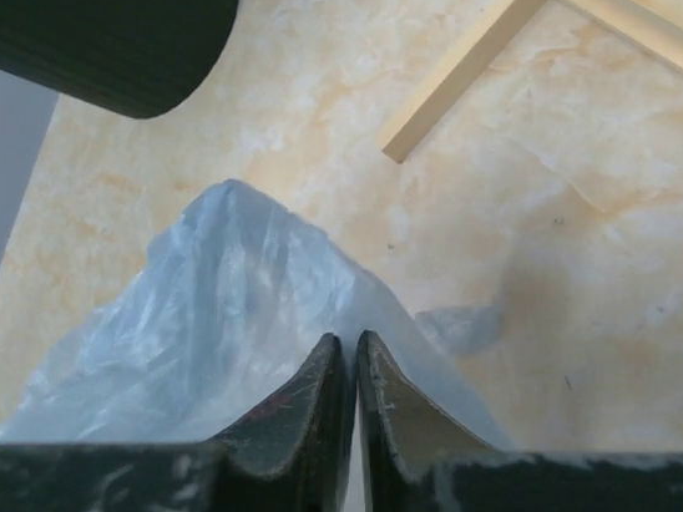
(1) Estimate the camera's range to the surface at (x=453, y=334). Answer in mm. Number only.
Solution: 304
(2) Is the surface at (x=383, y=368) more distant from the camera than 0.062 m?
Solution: yep
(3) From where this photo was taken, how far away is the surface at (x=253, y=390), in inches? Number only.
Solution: 6.7
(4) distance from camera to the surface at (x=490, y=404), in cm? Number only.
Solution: 28.4
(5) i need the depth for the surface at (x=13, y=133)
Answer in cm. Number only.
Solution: 61.6
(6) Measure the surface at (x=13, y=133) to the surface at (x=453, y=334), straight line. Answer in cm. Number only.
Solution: 56.1
